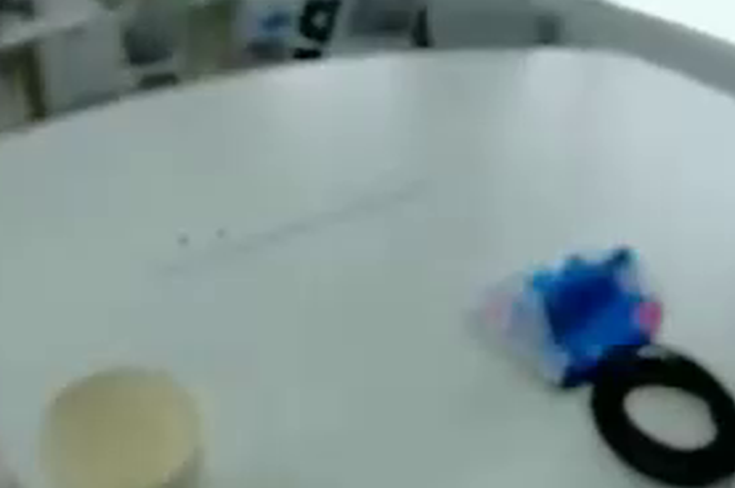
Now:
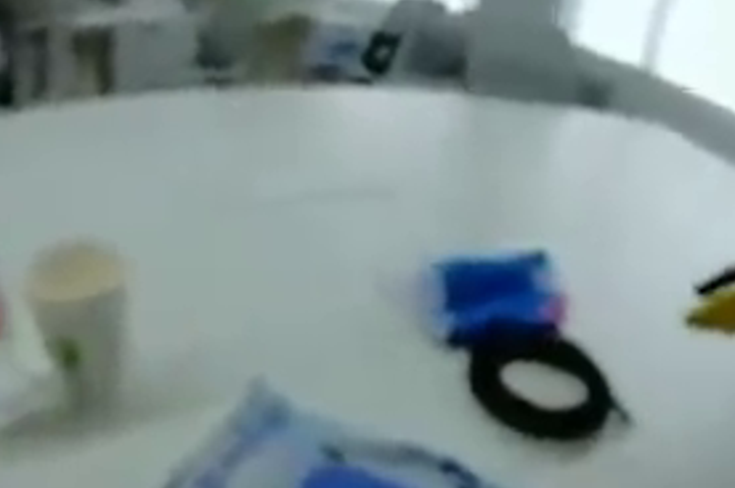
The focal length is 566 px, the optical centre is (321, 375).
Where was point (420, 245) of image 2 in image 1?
[475, 255]
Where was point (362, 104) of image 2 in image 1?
[333, 81]
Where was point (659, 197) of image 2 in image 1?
[665, 139]
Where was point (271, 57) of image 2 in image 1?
[205, 41]
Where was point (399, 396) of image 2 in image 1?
[537, 475]
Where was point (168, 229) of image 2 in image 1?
[177, 284]
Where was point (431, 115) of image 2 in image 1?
[414, 86]
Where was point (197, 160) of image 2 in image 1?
[180, 181]
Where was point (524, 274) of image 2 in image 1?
[611, 278]
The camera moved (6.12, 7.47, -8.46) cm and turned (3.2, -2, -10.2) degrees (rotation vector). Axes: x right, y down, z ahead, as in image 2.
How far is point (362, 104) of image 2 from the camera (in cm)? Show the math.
Match in image 1: (333, 81)
Lens distortion: too large to triangulate
Depth ~ 102.2 cm
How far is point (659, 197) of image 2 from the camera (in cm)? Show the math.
Match in image 1: (665, 139)
Lens distortion: too large to triangulate
Depth ~ 86.3 cm
